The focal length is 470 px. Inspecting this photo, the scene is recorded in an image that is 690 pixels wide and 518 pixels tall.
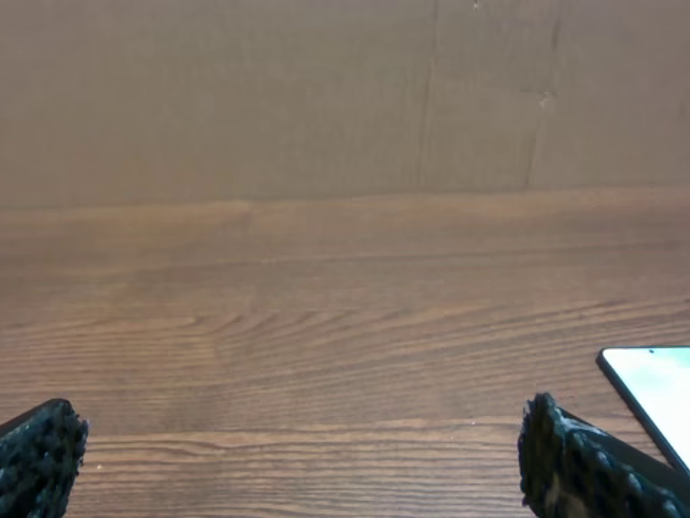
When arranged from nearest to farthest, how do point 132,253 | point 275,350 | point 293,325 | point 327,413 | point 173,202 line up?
1. point 327,413
2. point 275,350
3. point 293,325
4. point 132,253
5. point 173,202

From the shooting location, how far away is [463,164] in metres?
0.622

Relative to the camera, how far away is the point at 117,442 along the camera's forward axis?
0.924ft

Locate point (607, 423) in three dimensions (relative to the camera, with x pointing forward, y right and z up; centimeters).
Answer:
(30.7, 16.5, -10.4)

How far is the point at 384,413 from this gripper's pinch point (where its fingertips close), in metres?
0.227

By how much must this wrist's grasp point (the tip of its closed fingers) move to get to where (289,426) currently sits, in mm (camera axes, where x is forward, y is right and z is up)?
(202, -27, -74)

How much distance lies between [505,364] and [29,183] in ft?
1.948

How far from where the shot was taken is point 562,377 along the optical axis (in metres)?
0.341

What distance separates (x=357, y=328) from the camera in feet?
1.260

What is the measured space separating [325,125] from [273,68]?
9.1cm

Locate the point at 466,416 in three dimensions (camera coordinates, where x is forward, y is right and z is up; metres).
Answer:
(0.309, 0.078, -0.102)

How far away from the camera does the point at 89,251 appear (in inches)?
19.32

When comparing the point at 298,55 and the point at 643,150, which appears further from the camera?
the point at 643,150

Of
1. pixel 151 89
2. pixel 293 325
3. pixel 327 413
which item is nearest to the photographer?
pixel 327 413

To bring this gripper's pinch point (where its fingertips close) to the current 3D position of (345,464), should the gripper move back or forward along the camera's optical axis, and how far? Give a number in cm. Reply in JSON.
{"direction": "forward", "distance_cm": 18.1}

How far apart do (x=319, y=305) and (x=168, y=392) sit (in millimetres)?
146

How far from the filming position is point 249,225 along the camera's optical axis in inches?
21.43

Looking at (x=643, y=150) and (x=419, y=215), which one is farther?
(x=643, y=150)

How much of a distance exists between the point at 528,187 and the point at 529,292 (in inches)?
10.20

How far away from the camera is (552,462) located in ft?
0.295

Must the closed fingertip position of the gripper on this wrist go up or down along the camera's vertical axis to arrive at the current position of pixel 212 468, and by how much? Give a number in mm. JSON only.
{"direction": "down", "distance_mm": 90}

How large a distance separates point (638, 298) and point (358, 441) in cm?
29.4

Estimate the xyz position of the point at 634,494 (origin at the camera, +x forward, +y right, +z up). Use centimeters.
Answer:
(7.0, 4.1, -3.4)

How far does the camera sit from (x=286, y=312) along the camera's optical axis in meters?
0.401

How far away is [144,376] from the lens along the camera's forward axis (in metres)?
0.331

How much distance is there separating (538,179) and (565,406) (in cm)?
39.8

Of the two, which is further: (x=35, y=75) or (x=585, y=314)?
(x=35, y=75)
